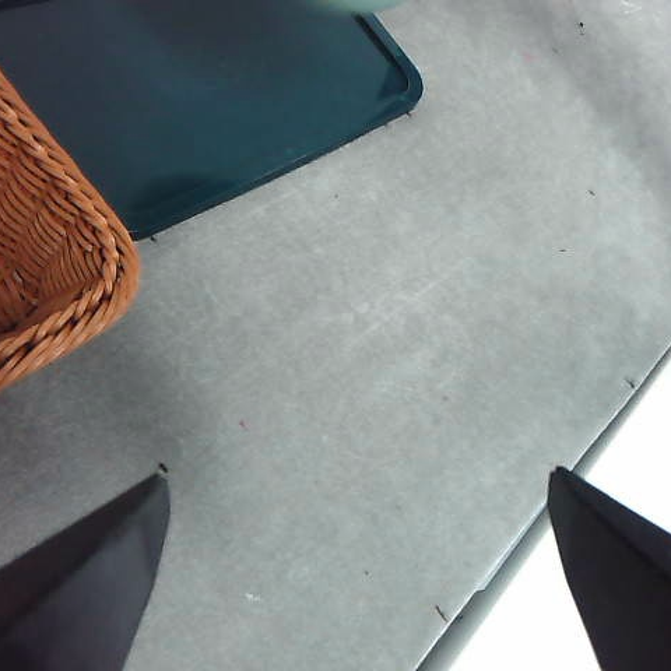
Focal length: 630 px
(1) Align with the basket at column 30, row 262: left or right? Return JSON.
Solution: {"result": "left"}
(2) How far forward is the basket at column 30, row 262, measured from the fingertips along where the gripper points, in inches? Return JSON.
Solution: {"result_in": 7.0}
